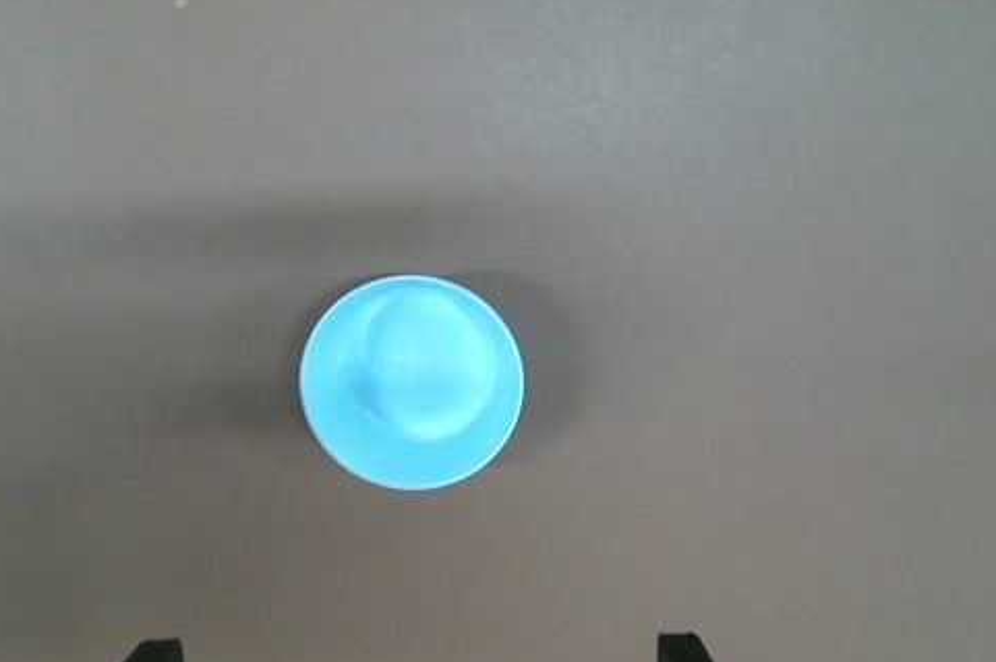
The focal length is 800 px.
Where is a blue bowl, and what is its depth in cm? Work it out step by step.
Pixel: (413, 381)
Edges: (299, 382), (524, 382)
Apparent size = 524 - 299 = 225 px
True size ≈ 12.6 cm
Depth = focal length · true size / apparent size = 800 · 12.6 / 225 = 44.8 cm
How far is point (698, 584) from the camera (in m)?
0.52
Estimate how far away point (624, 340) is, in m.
0.47
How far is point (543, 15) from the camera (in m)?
0.43
